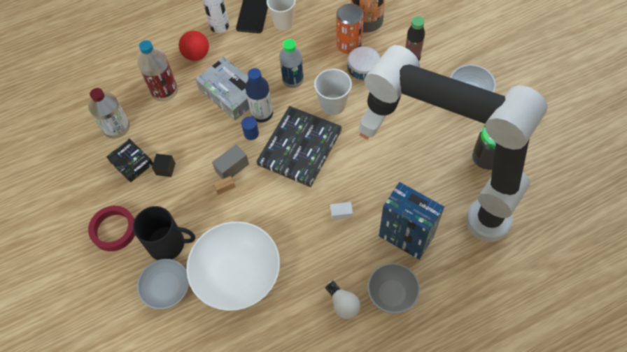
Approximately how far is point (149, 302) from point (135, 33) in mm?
755

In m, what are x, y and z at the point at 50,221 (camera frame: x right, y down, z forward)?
(-0.598, 0.104, 1.430)

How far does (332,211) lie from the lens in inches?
54.73

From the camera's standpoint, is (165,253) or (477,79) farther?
(477,79)

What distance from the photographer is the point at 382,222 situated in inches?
51.58

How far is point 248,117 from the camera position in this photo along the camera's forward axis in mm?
1481

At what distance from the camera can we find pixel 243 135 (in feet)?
4.978

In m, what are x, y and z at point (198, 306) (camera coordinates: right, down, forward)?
(-0.243, 0.277, 1.325)

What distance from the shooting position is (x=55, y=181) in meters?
1.477

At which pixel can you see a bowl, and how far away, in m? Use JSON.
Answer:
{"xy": [393, 288], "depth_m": 1.325}

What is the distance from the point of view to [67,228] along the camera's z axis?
4.662 feet

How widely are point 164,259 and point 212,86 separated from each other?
442 mm

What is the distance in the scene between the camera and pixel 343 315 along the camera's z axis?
1266mm

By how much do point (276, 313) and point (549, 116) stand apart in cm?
80.0

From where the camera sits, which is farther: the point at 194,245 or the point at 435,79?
the point at 194,245

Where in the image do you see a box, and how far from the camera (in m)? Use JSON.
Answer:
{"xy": [129, 160], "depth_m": 1.467}

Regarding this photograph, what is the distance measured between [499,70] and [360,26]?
370mm

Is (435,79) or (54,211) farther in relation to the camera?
(54,211)

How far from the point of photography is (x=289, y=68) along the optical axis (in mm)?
1505

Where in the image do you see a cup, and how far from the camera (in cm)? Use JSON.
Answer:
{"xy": [333, 88], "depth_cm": 154.1}
